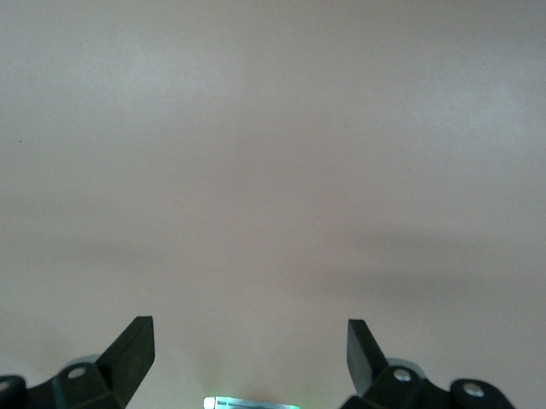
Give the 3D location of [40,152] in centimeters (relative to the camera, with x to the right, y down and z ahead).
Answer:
(-41.0, -9.2, 57.1)

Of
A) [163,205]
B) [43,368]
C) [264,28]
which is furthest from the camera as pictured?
[43,368]

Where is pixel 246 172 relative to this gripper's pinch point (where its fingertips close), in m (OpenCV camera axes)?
(-0.039, -0.117, 0.403)

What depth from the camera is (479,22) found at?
507 millimetres

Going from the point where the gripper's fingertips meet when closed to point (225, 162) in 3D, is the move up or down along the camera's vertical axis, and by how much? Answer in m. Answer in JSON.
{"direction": "up", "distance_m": 0.134}

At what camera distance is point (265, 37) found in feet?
1.711

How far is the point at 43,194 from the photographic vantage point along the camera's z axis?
1.921 feet

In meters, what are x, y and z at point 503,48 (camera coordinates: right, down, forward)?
(0.359, -0.247, 0.513)

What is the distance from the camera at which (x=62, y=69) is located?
54.1 centimetres

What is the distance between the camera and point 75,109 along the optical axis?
0.554 metres

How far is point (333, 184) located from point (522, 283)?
0.391 metres

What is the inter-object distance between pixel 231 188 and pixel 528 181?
19.88 inches

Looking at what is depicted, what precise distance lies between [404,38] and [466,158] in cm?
22.0

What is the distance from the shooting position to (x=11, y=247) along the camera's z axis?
1.995 ft

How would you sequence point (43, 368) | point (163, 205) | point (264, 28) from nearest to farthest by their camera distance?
point (264, 28) → point (163, 205) → point (43, 368)

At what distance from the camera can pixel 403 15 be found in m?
0.508

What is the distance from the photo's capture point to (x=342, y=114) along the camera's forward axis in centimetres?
54.2

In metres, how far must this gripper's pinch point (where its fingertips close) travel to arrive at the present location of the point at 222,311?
0.486

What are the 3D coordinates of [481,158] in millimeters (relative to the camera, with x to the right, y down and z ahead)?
(346, -80, 549)

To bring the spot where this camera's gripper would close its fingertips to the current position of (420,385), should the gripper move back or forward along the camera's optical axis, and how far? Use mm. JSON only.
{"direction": "back", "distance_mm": 64}

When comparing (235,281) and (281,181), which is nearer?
(281,181)

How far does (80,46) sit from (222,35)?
0.234m

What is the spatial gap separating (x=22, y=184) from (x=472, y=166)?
784 millimetres

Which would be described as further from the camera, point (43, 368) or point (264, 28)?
point (43, 368)

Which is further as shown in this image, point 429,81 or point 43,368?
point 43,368

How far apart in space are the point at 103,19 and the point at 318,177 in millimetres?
432

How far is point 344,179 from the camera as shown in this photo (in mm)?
564
